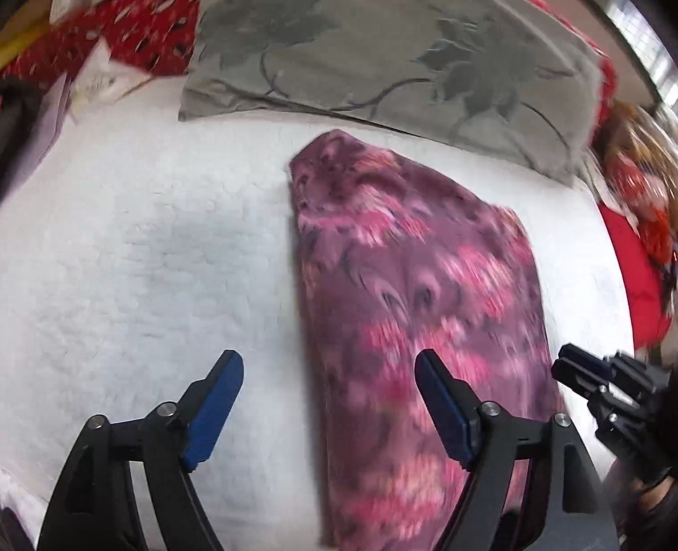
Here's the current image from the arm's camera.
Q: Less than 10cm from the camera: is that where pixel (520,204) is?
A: No
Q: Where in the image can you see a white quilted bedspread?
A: (142,256)
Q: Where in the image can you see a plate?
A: Not visible
